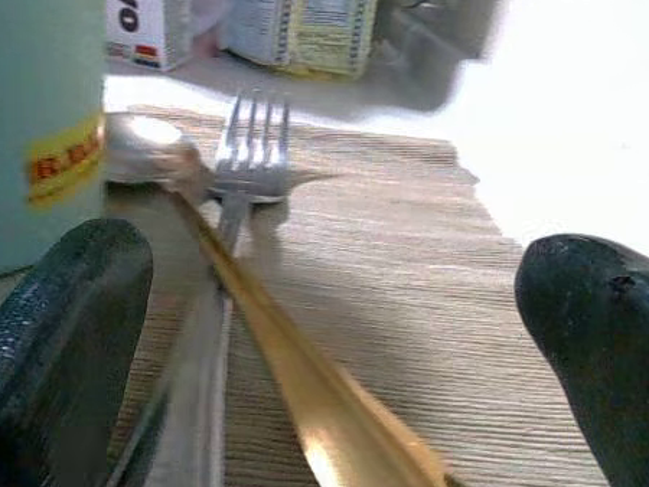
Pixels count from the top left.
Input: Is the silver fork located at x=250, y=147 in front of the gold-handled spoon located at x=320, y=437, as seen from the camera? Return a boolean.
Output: False
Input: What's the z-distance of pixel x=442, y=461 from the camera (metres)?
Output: 0.105 m
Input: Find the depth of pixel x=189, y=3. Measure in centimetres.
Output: 34.6 cm
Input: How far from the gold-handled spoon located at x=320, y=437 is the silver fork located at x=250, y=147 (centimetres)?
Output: 13.9 cm
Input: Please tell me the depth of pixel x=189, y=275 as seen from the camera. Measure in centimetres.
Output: 14.6 cm
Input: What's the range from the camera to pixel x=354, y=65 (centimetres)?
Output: 39.9 cm
